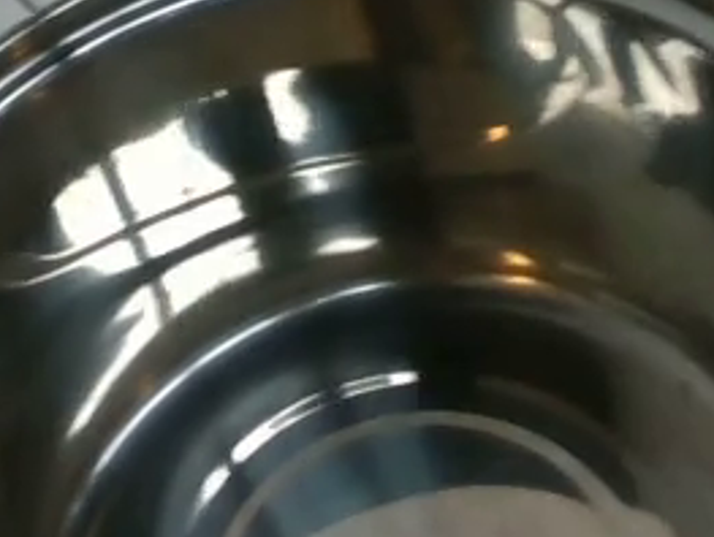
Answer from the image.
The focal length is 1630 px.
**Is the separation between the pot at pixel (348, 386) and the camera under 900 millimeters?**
yes

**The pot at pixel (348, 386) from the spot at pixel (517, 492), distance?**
58 millimeters

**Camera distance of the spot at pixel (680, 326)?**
424 millimeters

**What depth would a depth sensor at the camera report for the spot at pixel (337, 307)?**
473 millimeters

